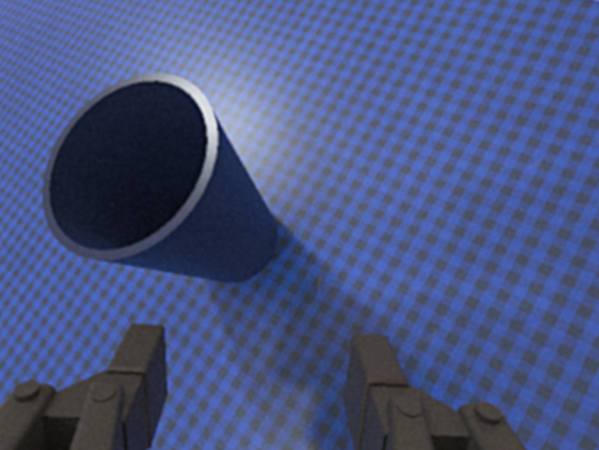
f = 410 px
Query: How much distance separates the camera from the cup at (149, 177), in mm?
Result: About 179mm.
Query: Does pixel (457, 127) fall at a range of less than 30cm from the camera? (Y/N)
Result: Y.
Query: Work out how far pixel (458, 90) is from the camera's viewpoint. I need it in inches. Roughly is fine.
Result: About 8in.
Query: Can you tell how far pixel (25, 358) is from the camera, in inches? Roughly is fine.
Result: About 9in.
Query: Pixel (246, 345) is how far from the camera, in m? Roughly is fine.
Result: About 0.20m.
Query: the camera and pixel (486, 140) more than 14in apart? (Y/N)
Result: N.
